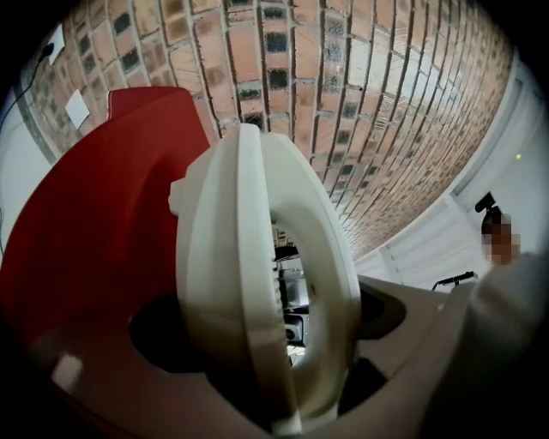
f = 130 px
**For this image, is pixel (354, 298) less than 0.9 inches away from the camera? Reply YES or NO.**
NO

